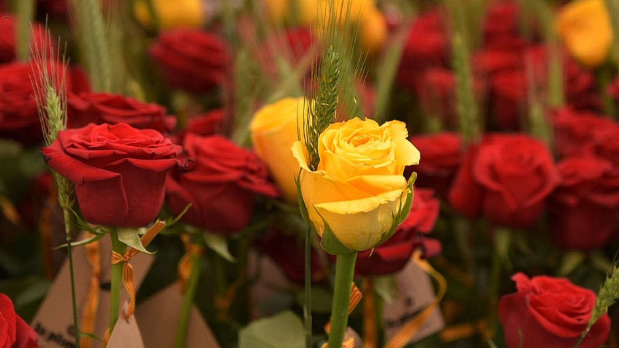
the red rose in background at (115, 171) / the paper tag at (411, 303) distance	0.193 meters.
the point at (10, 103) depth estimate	0.575 meters.
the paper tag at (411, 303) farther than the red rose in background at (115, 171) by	0.121 meters.
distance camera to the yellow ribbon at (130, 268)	0.489 meters.
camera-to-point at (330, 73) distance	0.438 meters.
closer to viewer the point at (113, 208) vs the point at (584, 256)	The point at (113, 208).
